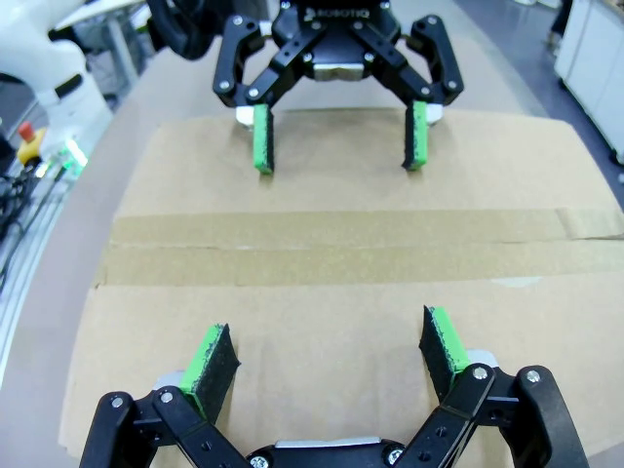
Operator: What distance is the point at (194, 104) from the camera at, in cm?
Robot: From where the picture was taken, the point at (194, 104) is about 45.4cm away.
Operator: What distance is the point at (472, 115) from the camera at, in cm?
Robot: From where the picture was taken, the point at (472, 115) is about 24.5cm away.
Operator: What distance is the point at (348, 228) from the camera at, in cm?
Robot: From where the picture was taken, the point at (348, 228) is about 20.0cm away.
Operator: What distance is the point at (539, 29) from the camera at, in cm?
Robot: From where the picture was taken, the point at (539, 29) is about 236.4cm away.
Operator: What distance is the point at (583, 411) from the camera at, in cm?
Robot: From where the picture was taken, the point at (583, 411) is about 11.7cm away.
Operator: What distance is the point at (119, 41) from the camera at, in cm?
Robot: From where the picture was taken, the point at (119, 41) is about 164.5cm away.
